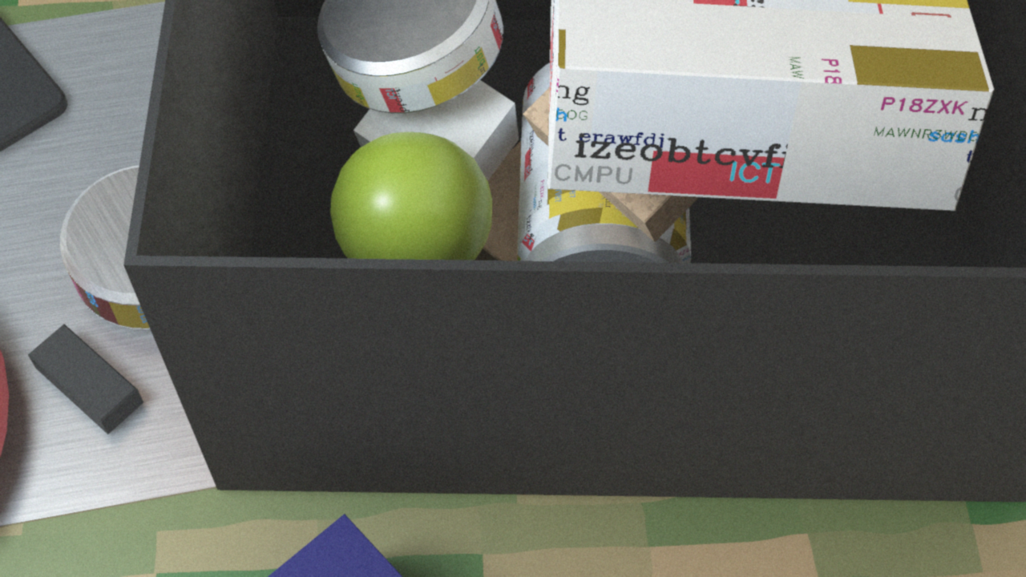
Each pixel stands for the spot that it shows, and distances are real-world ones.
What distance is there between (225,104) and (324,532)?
214 millimetres

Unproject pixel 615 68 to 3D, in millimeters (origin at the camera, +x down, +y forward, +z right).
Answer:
(-84, 613, 39)

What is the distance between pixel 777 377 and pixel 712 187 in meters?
0.089

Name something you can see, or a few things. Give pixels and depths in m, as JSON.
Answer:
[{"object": "block", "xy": [86, 378], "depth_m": 0.809}]

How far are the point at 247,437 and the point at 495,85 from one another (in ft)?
0.910

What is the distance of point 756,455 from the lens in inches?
29.54

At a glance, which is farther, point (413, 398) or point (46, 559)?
point (46, 559)

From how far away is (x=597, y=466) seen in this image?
765 millimetres

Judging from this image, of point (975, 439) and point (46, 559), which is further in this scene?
point (46, 559)

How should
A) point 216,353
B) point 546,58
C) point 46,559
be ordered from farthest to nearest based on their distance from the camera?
1. point 546,58
2. point 46,559
3. point 216,353

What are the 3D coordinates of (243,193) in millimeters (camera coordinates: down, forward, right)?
(-49, 834, -140)

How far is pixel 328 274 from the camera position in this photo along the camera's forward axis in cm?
61.0

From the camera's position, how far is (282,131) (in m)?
0.901

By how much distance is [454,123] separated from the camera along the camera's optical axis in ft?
2.566

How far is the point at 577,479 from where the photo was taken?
77.9 cm

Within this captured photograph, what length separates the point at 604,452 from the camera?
750 mm

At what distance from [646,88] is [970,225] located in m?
0.321

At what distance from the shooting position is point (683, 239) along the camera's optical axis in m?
0.746
